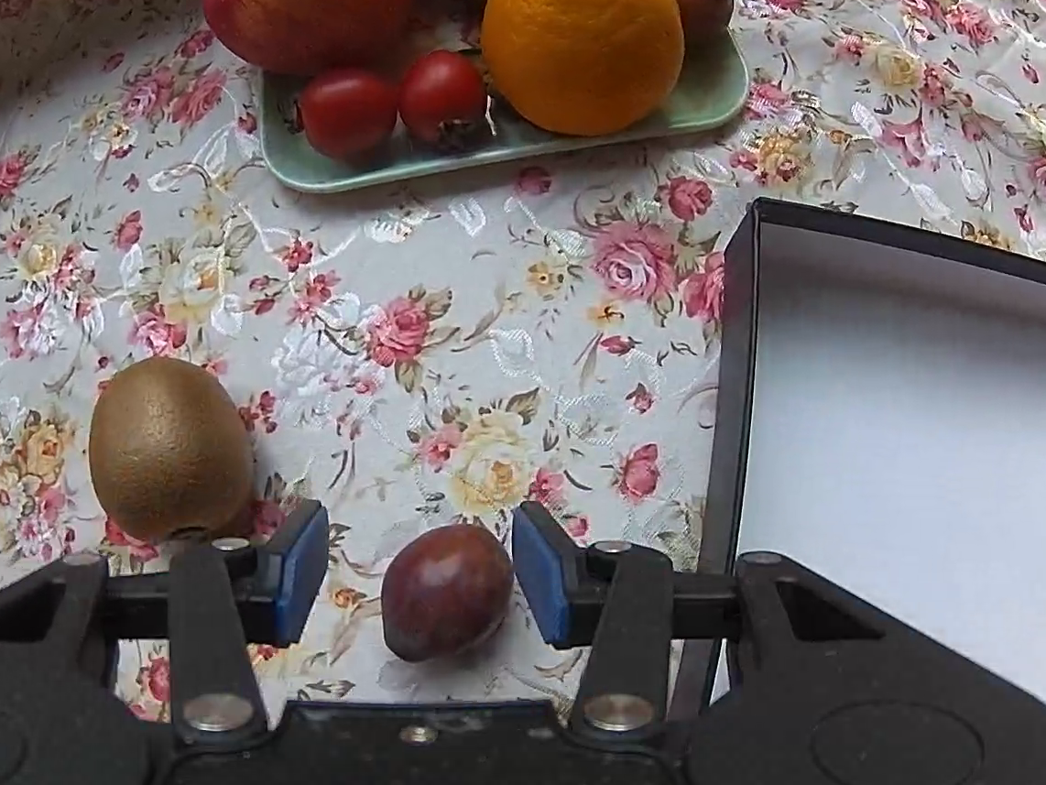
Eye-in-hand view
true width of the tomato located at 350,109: 3.4 centimeters.
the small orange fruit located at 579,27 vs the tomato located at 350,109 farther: The tomato.
